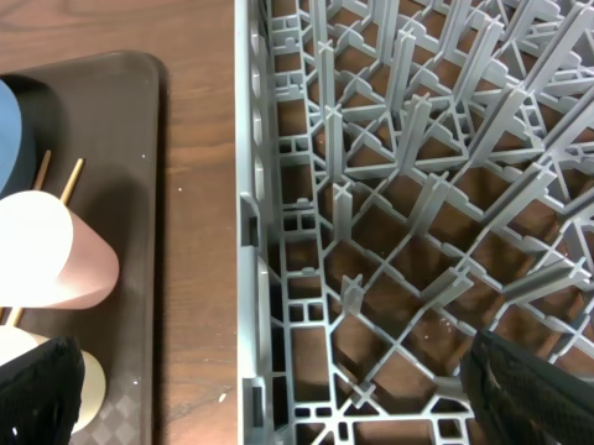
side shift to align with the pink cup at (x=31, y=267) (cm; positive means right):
-15
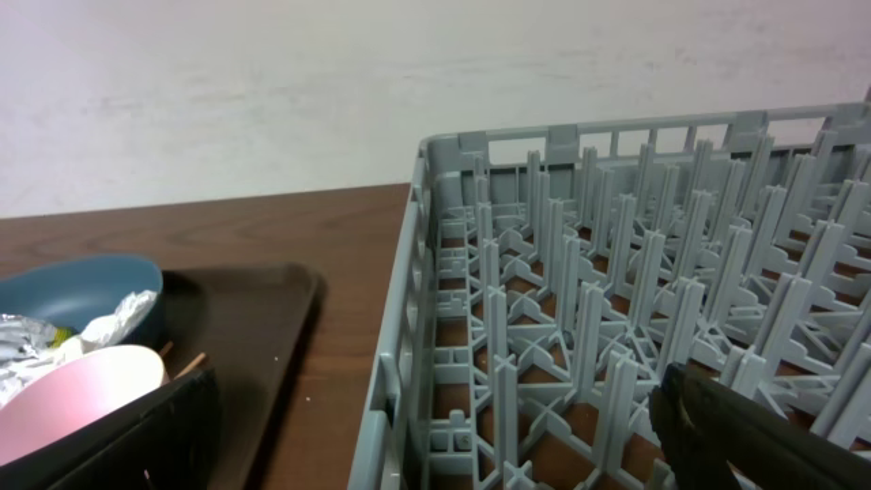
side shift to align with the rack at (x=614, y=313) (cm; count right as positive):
14
